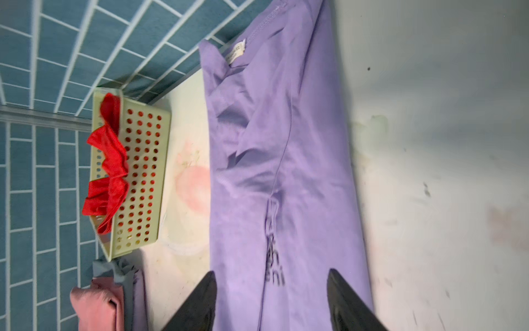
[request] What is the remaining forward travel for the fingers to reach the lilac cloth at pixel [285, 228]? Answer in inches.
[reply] 3.8in
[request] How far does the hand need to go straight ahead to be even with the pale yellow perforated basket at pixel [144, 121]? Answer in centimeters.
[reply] 27.3cm
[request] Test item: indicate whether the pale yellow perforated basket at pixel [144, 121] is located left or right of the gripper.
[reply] Left
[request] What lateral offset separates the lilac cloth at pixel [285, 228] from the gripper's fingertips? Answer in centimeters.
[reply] Right: 2.1cm
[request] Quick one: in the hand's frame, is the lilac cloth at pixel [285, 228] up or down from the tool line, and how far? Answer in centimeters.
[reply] Down: 5.5cm
